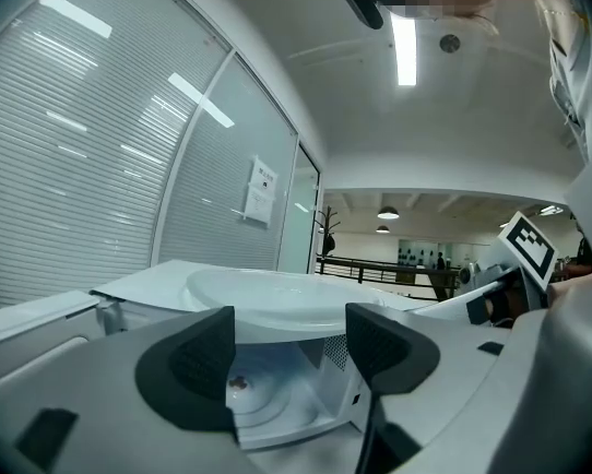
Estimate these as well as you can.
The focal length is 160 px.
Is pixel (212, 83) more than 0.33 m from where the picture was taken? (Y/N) Y.
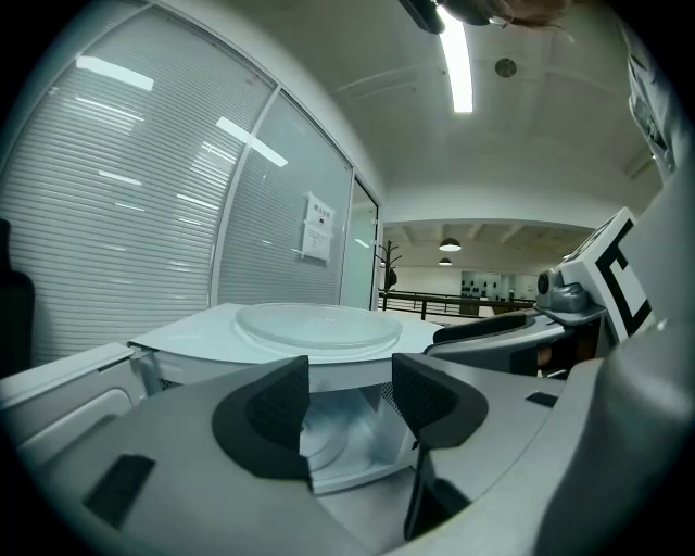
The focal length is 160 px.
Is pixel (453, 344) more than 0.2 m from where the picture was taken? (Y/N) N.
